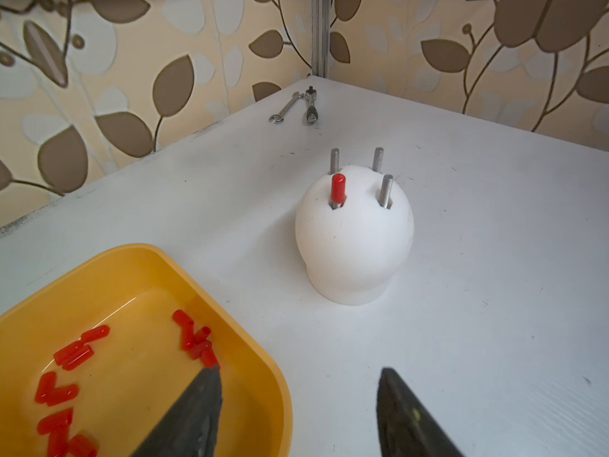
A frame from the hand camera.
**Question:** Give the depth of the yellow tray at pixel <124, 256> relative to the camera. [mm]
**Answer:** 278mm.

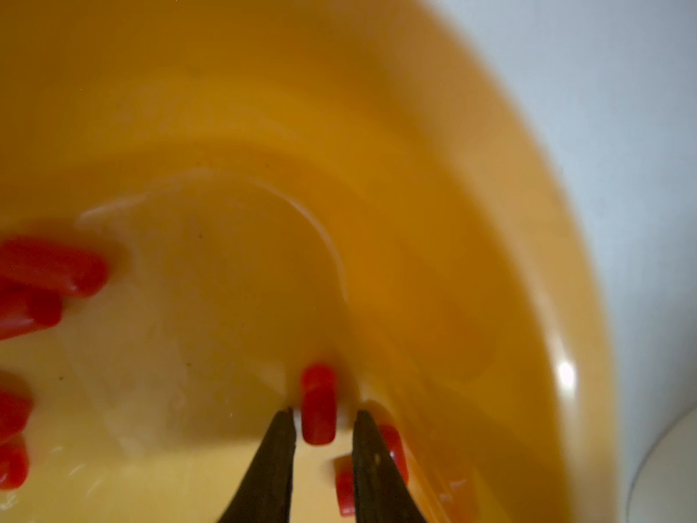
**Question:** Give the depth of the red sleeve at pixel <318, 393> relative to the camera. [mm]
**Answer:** 89mm.

